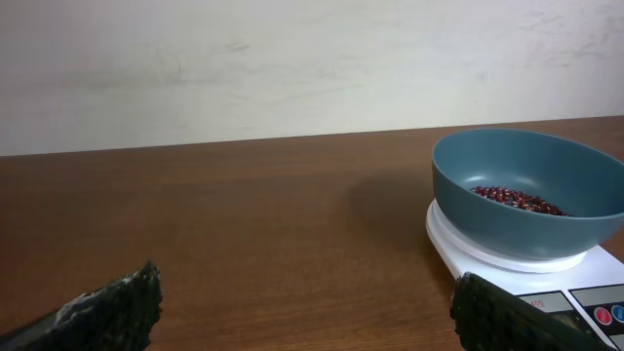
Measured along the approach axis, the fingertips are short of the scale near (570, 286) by 5.1 inches.
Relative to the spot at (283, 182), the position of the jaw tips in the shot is lower.
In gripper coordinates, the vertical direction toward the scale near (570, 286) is down.
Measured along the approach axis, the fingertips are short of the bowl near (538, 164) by 9.8 inches.
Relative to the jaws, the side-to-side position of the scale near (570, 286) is 8.8 inches to the right.
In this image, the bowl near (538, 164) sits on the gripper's right.
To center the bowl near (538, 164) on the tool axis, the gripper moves 9.9 inches to the right and 2.8 inches down.
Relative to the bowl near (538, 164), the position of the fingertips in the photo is lower.
